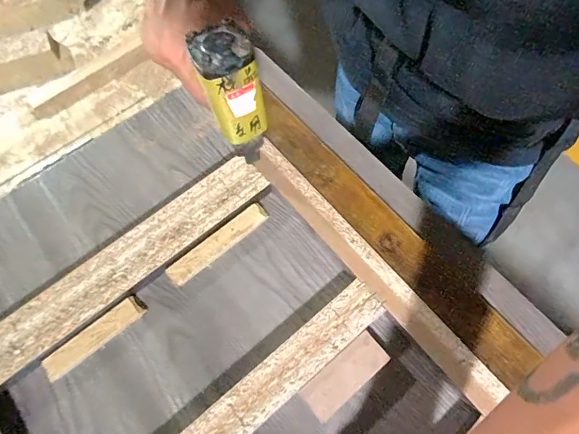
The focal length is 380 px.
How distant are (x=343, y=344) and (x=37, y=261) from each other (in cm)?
30.8

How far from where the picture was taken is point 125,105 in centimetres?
47.4

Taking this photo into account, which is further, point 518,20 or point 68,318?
point 68,318

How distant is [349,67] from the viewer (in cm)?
52.3

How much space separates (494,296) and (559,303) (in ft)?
3.408

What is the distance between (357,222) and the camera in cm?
37.9

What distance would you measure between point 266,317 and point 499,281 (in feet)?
0.735

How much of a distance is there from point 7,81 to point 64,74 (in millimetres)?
73

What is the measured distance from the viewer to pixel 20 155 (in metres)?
0.445

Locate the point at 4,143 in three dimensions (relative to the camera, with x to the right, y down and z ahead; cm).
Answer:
(-33.7, -8.7, 45.0)

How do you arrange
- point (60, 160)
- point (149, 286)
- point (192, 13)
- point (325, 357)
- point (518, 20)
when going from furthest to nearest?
point (60, 160) → point (149, 286) → point (325, 357) → point (192, 13) → point (518, 20)

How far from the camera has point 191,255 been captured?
1.225 feet

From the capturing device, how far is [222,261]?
378 mm

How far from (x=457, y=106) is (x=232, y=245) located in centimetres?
28.1

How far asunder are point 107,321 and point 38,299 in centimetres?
6.4

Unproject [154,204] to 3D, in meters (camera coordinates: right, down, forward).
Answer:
(-0.143, -0.013, 0.403)

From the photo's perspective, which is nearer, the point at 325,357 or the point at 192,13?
the point at 192,13

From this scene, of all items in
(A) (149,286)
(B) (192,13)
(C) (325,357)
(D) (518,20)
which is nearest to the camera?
(D) (518,20)

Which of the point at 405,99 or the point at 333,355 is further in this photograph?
the point at 405,99

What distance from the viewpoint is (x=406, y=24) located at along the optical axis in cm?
36.3

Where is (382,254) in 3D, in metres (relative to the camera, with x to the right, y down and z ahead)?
(0.089, 0.036, 0.367)

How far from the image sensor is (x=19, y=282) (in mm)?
367

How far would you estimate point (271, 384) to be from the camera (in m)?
0.320
